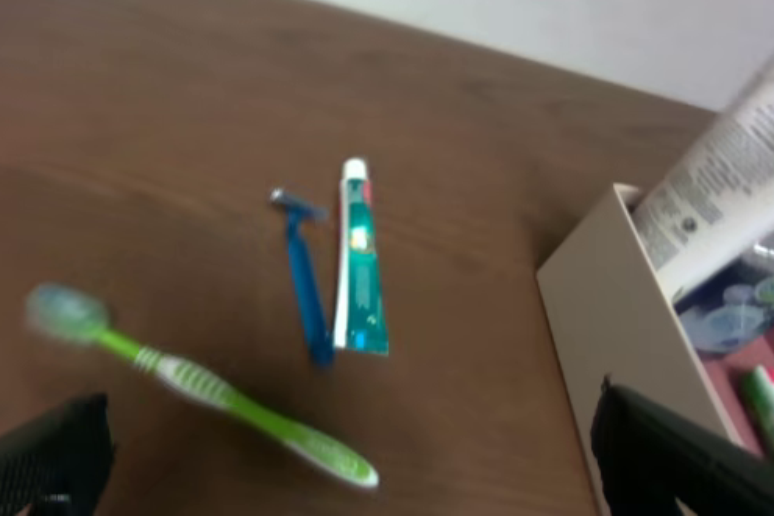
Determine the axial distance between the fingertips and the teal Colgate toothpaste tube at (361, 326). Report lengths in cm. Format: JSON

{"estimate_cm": 16.7}

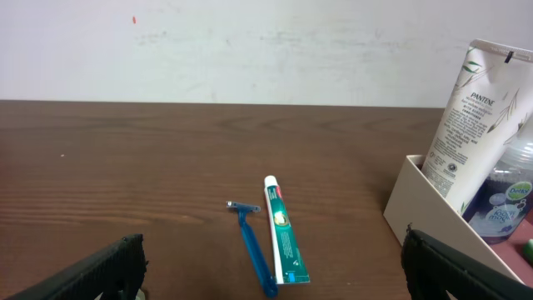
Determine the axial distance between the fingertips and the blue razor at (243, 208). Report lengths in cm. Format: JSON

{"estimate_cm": 19.9}

